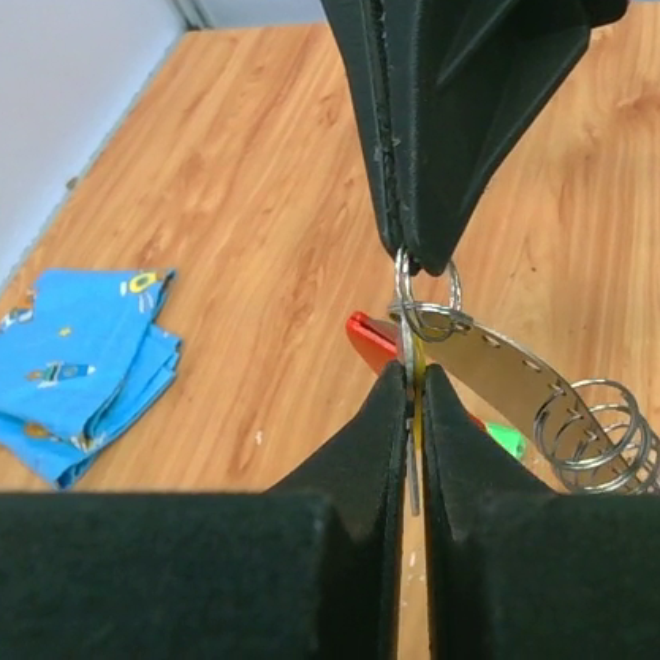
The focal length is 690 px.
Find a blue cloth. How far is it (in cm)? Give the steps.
Pixel: (68, 374)
Opposite edges: (2, 442), (159, 272)
Size in the image = √((159 - 2)² + (442 - 272)²) = 231 px
True size ≈ 18.8 cm
Depth = focal length × true size / size in the image = 690 × 18.8 / 231 = 56.2 cm
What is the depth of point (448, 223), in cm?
13.7
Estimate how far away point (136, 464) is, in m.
0.525
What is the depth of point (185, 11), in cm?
92.6
